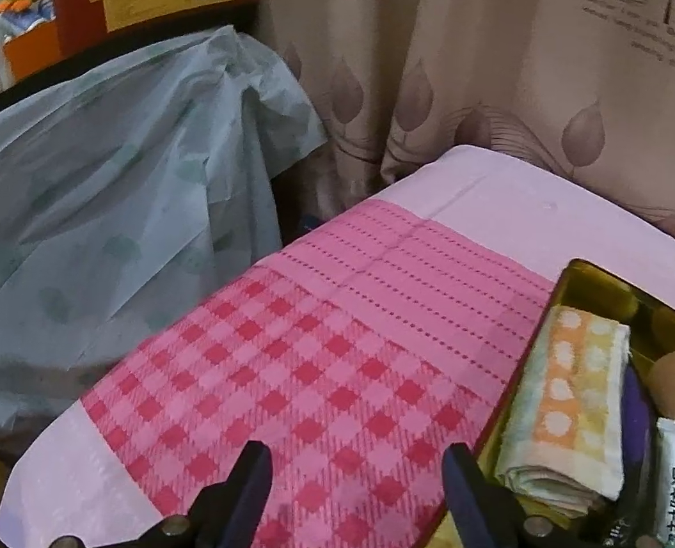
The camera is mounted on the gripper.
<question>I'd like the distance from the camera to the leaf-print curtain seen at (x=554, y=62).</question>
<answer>approximately 36.2 cm</answer>
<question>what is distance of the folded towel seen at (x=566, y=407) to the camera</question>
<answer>approximately 16.2 cm</answer>
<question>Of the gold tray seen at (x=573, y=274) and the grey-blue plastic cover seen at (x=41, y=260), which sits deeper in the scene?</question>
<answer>the grey-blue plastic cover</answer>
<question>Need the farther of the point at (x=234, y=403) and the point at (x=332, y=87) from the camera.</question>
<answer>the point at (x=332, y=87)</answer>
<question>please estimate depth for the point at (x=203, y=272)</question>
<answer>approximately 64.4 cm</answer>
